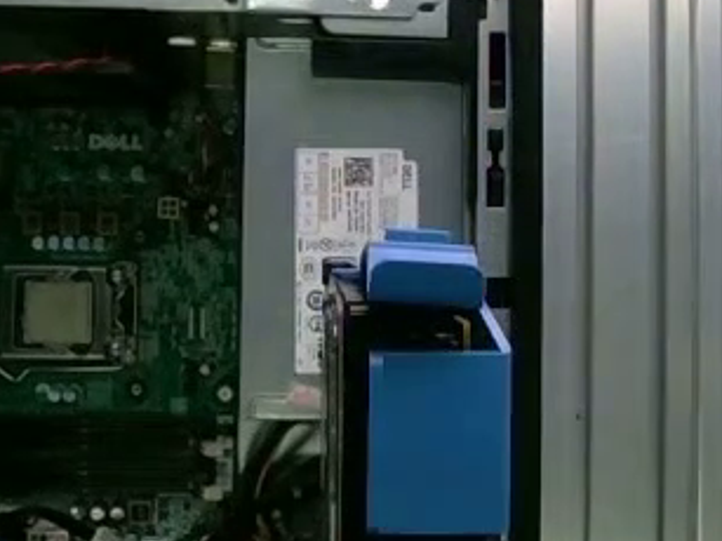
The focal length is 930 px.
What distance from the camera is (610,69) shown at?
1.600 feet

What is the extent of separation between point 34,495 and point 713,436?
13.59 inches

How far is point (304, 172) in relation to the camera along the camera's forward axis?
321mm

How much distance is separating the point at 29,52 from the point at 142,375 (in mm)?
192

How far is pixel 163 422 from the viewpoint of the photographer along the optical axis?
45.6 cm

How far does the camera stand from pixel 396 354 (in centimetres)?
12.6

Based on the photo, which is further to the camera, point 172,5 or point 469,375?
point 172,5

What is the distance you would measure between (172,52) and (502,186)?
143 millimetres

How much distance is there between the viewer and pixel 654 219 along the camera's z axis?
0.492 m

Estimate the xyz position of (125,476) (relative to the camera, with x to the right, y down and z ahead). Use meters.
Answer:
(-0.113, 0.098, 0.453)

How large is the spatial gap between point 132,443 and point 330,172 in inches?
7.98

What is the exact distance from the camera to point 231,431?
18.04 inches

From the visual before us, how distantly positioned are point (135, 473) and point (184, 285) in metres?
0.093

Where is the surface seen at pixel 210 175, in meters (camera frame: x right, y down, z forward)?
(-0.074, -0.047, 0.457)

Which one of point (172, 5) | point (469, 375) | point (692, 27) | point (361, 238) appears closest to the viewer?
point (469, 375)

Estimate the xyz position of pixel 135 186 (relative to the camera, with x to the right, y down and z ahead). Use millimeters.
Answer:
(-111, -41, 454)

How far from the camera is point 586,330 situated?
49.1cm

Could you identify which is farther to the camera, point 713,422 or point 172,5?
point 713,422

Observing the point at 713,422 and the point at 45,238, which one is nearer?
the point at 45,238

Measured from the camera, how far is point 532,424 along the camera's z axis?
1.050 ft

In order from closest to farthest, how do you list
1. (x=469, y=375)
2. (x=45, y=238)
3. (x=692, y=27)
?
(x=469, y=375), (x=45, y=238), (x=692, y=27)

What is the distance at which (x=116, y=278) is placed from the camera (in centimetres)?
45.3

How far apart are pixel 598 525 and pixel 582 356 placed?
0.088 meters
